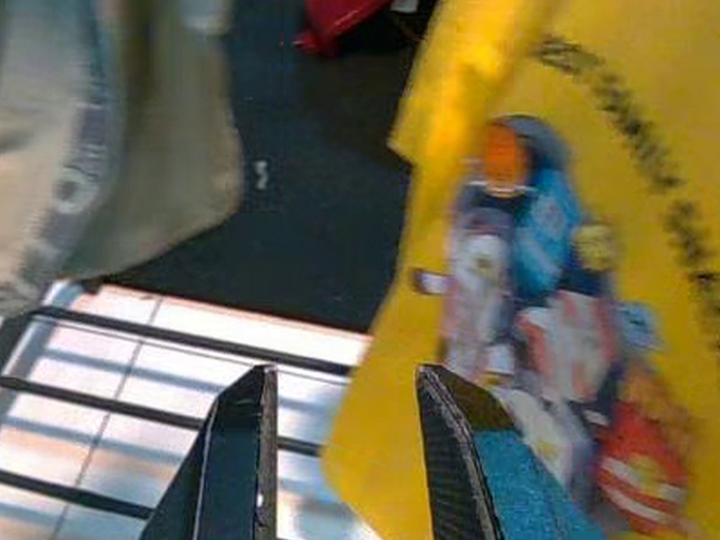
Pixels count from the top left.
the surface at (136, 452) to the surface at (545, 179) dist ... 70.7 centimeters
the surface at (253, 421) to the surface at (715, 318) dist ... 21.8 centimeters
the surface at (605, 506) to the surface at (567, 204) dist ... 12.4 centimeters
estimated depth of the surface at (605, 506) ... 30.4 centimeters
depth reading for the surface at (567, 204) ... 32.1 centimeters
